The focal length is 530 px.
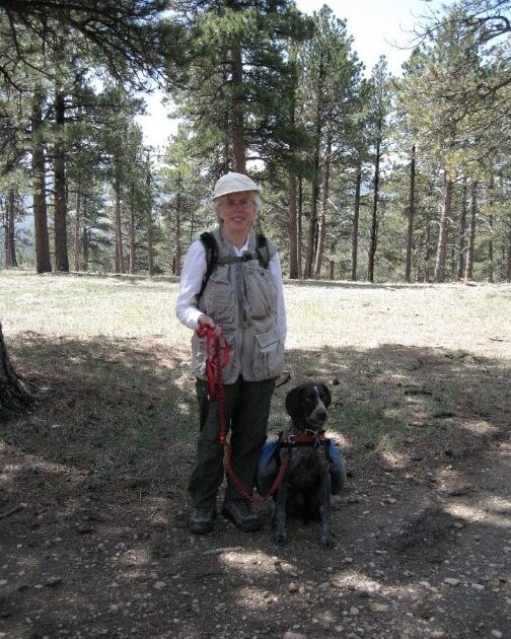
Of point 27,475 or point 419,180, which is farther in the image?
point 419,180

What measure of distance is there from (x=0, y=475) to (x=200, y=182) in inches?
674

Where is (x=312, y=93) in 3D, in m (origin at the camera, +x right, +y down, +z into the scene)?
(2.41, -9.48, 22.28)

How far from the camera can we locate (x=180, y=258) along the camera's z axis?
46875 mm

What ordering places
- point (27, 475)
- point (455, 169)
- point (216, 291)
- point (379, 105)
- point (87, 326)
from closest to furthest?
1. point (216, 291)
2. point (27, 475)
3. point (87, 326)
4. point (455, 169)
5. point (379, 105)

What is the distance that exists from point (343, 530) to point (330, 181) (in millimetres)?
27903

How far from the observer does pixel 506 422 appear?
16.2ft

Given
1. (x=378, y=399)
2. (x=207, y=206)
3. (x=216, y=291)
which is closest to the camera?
(x=216, y=291)

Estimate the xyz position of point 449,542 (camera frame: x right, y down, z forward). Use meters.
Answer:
(1.11, 1.27, 3.02)

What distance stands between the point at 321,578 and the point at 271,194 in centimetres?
2311

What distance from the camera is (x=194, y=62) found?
5.98 metres

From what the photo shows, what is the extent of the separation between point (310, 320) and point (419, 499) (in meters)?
6.60

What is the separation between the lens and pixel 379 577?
269 centimetres

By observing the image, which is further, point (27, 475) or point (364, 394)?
point (364, 394)

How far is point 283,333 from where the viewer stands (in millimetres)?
3162

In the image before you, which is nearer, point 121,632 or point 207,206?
point 121,632

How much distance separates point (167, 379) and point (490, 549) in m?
3.91

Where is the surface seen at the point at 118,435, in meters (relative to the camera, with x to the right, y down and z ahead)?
(-1.14, 0.97, 4.41)

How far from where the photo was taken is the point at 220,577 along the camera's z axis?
267 cm

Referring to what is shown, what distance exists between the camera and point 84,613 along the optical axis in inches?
93.9

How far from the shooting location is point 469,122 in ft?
34.4

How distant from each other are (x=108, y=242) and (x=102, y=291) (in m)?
32.0

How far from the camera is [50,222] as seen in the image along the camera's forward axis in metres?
50.0
